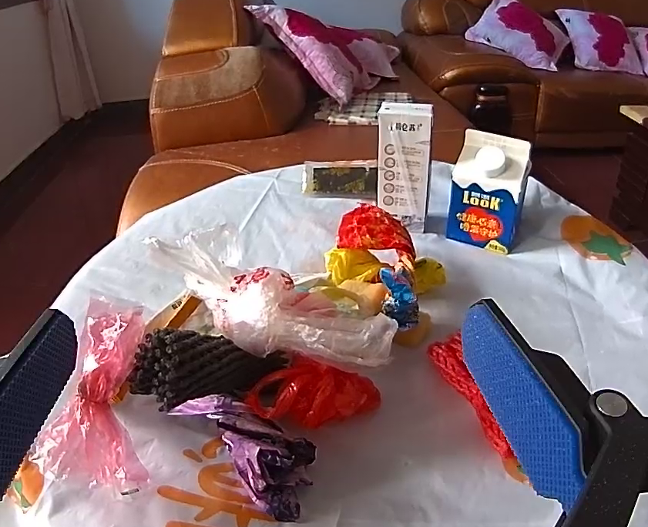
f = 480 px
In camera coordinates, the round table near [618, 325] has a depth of 36.3 cm.
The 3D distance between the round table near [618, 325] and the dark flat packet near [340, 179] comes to 35.8 cm.
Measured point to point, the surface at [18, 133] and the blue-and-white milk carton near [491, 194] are 227.7 cm apart.
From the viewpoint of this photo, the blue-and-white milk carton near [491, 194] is 45.1 cm away.
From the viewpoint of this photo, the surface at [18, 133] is 191.7 cm away.
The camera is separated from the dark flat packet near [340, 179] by 56.9 cm.
